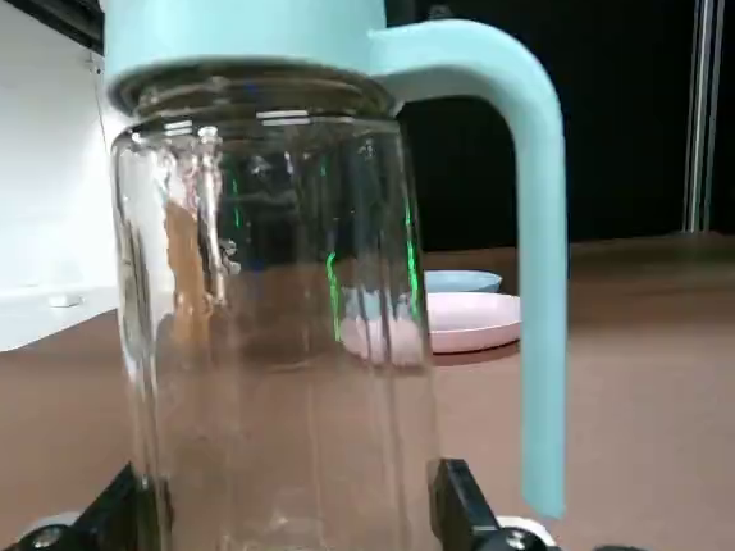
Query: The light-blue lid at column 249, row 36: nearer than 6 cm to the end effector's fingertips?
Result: no
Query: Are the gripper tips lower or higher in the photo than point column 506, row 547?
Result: higher
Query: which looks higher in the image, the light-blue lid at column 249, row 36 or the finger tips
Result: the light-blue lid at column 249, row 36
